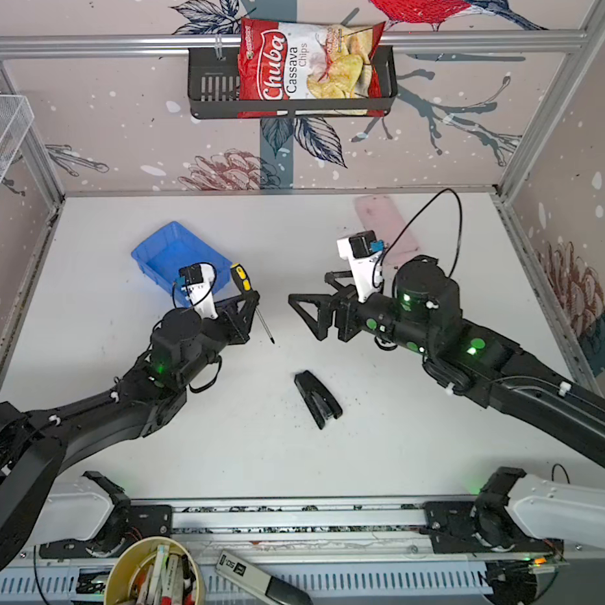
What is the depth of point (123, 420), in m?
0.56
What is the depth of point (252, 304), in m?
0.81
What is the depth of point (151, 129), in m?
1.13
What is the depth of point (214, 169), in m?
1.23
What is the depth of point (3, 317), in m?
1.04
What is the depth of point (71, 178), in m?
1.24
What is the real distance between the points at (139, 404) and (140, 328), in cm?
39.5
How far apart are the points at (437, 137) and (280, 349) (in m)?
0.65
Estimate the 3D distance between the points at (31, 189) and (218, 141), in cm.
48.2
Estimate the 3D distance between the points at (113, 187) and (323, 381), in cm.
74.2
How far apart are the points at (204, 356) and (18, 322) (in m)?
0.57
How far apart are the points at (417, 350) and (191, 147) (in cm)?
76.8
